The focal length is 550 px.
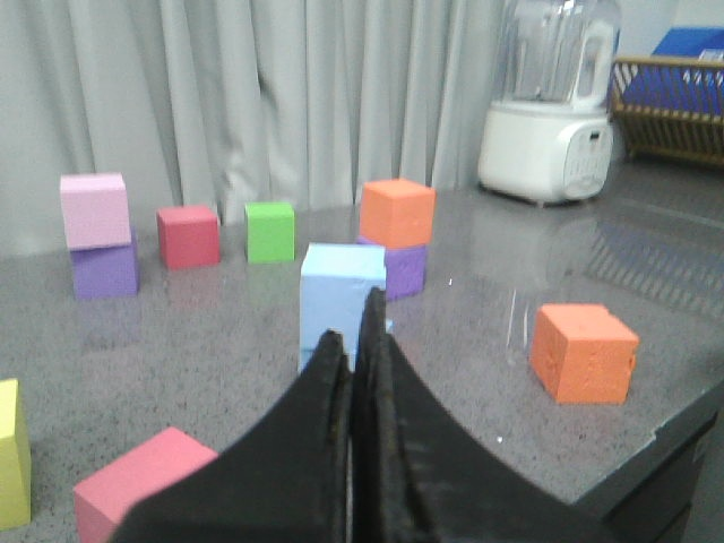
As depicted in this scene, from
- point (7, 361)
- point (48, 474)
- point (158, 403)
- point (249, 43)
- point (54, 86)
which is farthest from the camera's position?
point (249, 43)

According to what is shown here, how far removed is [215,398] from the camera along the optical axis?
0.444 m

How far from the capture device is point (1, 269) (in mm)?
658

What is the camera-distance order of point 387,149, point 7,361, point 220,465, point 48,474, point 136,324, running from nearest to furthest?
point 220,465, point 48,474, point 7,361, point 136,324, point 387,149

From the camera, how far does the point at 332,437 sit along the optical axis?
0.082m

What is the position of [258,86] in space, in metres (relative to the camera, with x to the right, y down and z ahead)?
(-0.155, -0.237, 0.826)

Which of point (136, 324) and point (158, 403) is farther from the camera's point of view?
point (136, 324)

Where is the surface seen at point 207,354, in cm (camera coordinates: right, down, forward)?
(-14.1, 9.8, 50.4)

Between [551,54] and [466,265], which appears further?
[551,54]

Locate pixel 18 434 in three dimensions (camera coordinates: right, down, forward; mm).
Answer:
(-196, 107, 317)

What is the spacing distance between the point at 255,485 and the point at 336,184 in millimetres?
932

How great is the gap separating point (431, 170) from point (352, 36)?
12.71 inches

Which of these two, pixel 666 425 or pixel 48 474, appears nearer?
pixel 48 474

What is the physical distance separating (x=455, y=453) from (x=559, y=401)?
42.8cm

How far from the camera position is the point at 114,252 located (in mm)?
589

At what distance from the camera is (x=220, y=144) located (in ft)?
2.741

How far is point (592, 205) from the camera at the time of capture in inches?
41.87

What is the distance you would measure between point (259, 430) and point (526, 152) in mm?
1008

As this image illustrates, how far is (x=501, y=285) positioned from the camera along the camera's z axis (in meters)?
0.685

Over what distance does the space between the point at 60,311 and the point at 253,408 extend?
10.53 inches

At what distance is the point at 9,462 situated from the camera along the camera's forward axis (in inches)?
12.09

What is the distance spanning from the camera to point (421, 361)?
1.676ft

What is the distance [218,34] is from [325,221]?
0.313 meters
